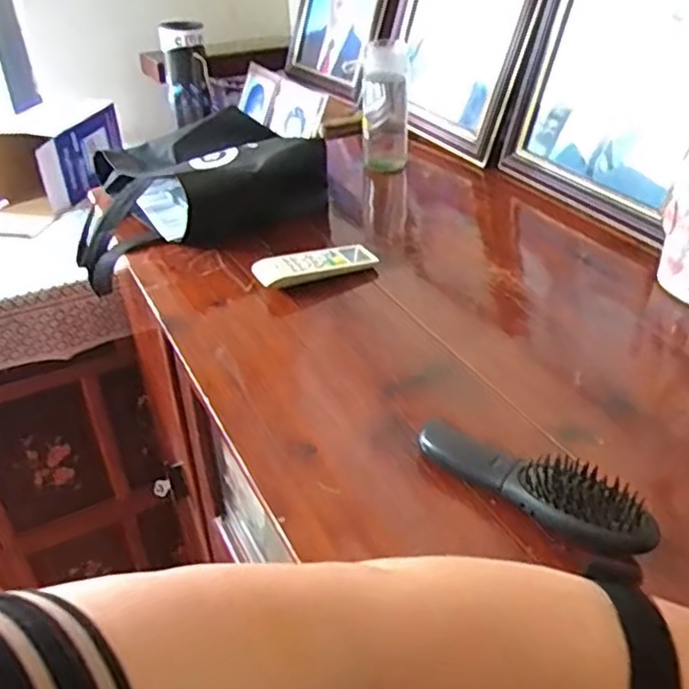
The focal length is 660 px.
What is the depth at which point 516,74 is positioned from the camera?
965mm

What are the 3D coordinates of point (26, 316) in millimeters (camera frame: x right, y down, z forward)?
(-498, -45, 1039)

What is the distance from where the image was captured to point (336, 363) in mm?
599

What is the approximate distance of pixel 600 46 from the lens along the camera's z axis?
970 mm

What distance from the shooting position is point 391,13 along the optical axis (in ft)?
4.066

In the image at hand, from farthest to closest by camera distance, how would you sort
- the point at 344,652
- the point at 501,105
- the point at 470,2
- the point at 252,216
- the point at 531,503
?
the point at 470,2 > the point at 501,105 > the point at 252,216 > the point at 531,503 > the point at 344,652

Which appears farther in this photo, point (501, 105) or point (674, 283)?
point (501, 105)

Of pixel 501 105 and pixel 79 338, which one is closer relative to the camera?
pixel 501 105

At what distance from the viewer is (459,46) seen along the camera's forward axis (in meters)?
1.301

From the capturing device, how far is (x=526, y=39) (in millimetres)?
944

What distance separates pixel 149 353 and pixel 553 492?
92.2 centimetres

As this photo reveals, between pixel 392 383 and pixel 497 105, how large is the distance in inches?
23.33

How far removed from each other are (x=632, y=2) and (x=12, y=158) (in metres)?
1.100

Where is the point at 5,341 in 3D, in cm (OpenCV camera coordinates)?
(-53.3, -0.6, 104.5)

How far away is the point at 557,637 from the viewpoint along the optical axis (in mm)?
248

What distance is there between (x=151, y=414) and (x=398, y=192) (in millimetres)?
646

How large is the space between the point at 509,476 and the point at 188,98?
1272 millimetres

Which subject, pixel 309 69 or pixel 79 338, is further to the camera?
pixel 309 69

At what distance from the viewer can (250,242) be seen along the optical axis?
32.76 inches

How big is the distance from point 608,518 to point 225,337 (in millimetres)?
375

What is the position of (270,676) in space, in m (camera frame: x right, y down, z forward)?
(-0.025, 0.112, 0.226)

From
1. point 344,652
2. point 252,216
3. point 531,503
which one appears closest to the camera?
point 344,652

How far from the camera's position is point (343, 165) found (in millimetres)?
1201
